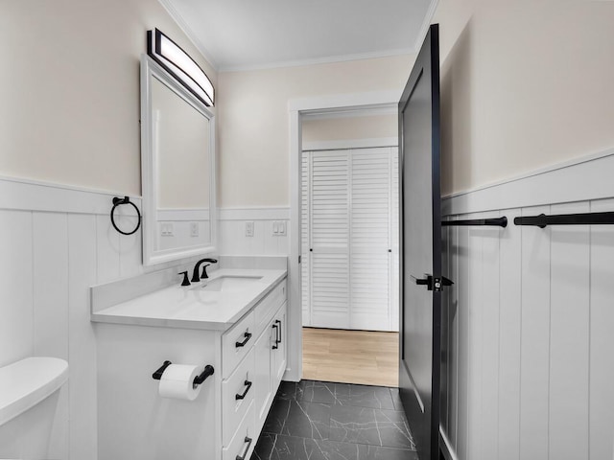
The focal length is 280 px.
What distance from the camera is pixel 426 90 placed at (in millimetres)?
1277

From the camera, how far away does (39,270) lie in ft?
3.09

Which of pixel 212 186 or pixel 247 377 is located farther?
pixel 212 186

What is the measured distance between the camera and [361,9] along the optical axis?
1.67 metres

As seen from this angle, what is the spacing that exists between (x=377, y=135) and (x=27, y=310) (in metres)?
2.98

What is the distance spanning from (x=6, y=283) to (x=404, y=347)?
1.97 metres

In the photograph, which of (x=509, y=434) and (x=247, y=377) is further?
(x=247, y=377)

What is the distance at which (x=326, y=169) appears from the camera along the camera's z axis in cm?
313

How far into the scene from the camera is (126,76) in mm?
1337

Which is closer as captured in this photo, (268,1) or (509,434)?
(509,434)

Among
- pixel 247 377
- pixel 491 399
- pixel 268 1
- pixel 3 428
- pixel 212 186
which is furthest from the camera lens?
pixel 212 186

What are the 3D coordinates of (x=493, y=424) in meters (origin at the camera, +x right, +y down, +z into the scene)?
(0.66, 0.68, 0.99)

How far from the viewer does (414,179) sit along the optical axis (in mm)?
1569

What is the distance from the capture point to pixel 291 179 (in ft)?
7.10

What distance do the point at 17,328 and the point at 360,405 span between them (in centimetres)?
180

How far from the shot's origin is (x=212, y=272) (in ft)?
6.84

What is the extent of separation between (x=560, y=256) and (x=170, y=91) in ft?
6.24

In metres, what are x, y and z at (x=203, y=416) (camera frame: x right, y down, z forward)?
(-0.39, 0.70, 1.05)

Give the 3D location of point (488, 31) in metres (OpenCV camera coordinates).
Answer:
(0.66, -0.72, 1.02)

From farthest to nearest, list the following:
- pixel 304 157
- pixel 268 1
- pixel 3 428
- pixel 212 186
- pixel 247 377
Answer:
pixel 304 157 > pixel 212 186 > pixel 268 1 > pixel 247 377 > pixel 3 428

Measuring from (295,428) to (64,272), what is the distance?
1.43m

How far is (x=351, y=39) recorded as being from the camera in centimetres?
194

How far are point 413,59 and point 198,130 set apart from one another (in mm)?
1623
